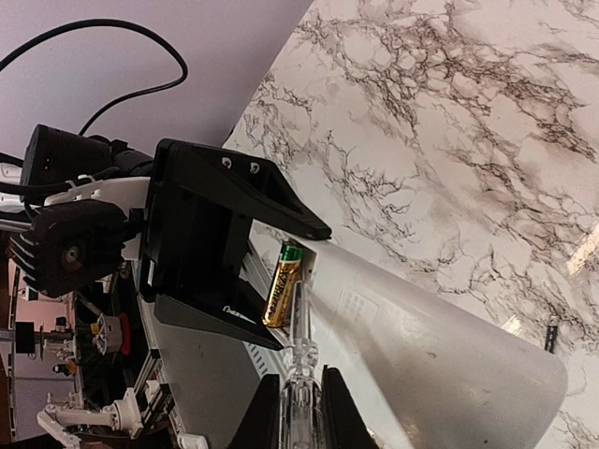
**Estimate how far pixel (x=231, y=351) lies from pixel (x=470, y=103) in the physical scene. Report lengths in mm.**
527 mm

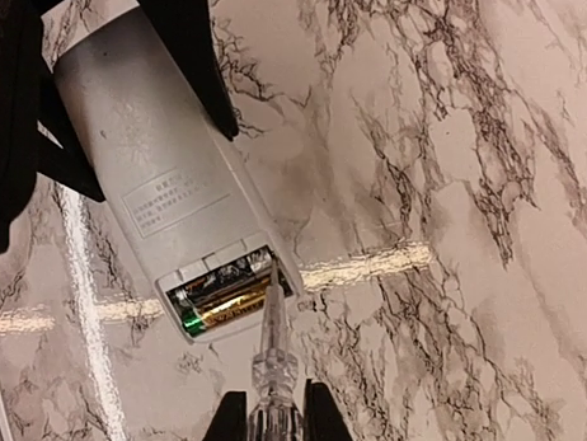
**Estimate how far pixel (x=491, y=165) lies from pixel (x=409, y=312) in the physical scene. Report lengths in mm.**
127 mm

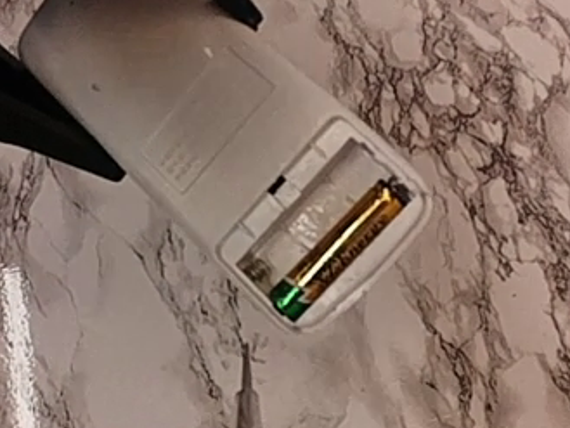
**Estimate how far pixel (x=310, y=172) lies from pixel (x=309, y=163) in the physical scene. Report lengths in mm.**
2 mm

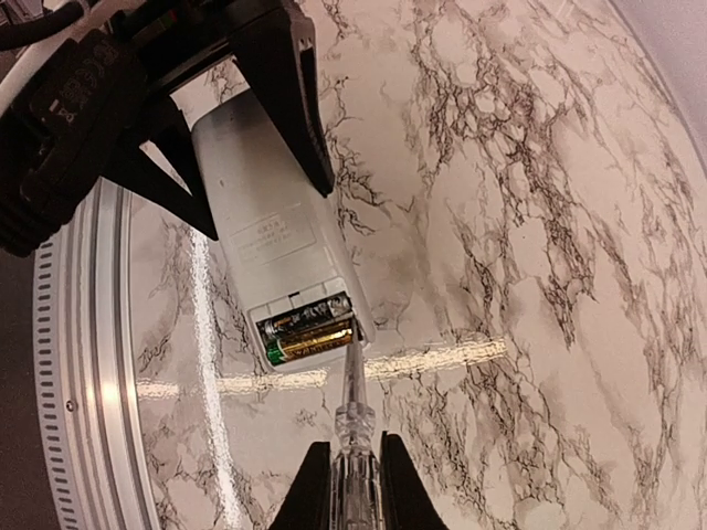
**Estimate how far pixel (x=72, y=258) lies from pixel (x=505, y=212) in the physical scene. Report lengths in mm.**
417 mm

